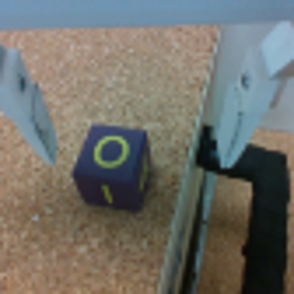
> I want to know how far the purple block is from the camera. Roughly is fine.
8 inches
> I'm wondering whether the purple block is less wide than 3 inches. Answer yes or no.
yes
